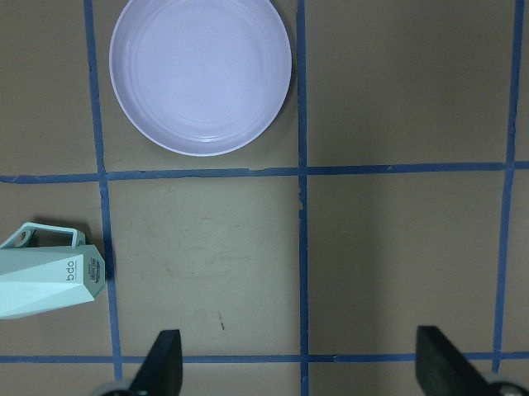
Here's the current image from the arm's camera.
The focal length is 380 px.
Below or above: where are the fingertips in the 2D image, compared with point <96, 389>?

above

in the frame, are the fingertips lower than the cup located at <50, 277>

yes

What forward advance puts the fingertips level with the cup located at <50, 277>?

9.7 in

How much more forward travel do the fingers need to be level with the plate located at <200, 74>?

11.7 in

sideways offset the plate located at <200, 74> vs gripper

3.5 in left

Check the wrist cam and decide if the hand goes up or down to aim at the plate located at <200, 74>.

up

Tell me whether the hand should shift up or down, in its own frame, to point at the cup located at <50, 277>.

down

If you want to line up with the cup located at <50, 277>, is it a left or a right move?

left

